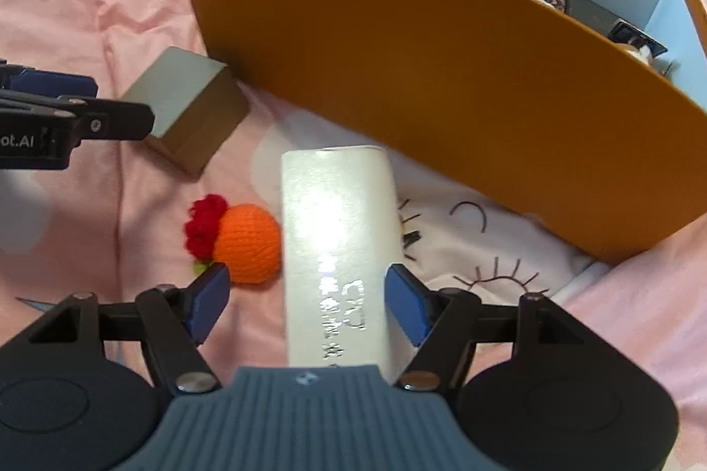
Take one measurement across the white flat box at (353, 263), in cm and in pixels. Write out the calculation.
Real size ≈ 5.1 cm
Edges: (283, 265), (400, 262)
Apparent size = √((400 - 283)² + (265 - 262)²) = 117 px
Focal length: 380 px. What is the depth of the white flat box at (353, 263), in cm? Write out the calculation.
Depth = focal length · real size / apparent size = 380 · 5.1 / 117 = 16.6 cm
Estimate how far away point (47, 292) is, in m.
0.159
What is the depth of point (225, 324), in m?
0.191
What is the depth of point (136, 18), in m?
0.285
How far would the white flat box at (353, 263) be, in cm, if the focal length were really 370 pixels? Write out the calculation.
Depth = focal length · real size / apparent size = 370 · 5.1 / 117 = 16.1 cm
